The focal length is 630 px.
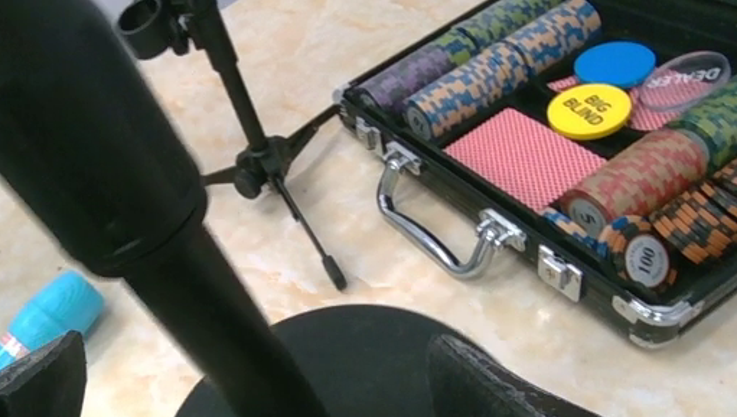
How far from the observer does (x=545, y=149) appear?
433 mm

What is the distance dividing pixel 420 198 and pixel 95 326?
25.3 cm

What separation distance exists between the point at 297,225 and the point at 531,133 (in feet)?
0.566

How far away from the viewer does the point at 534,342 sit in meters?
0.357

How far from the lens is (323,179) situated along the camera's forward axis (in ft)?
1.620

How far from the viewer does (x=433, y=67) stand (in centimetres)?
49.3

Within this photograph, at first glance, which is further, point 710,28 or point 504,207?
point 710,28

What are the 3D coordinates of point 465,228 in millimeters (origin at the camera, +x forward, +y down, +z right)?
(427, 14, 62)

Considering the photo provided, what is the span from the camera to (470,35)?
0.508 meters

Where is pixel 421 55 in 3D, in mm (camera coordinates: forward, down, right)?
(498, -115, 38)

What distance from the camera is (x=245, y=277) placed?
0.434m

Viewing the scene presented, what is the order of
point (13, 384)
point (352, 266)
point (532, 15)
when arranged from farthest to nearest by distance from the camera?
point (532, 15) → point (352, 266) → point (13, 384)

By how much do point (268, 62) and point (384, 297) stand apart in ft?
1.104

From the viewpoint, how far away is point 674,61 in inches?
18.23

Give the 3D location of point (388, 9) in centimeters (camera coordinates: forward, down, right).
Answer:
(66.0, -20.0, 1.7)

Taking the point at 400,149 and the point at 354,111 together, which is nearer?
the point at 400,149

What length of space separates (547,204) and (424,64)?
0.511 feet

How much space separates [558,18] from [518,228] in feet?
0.663

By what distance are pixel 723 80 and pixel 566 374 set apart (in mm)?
217

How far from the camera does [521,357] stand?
0.352m

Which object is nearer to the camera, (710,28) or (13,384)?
(13,384)

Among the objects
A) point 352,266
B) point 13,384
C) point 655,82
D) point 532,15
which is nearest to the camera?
point 13,384

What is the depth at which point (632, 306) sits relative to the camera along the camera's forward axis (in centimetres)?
32.0
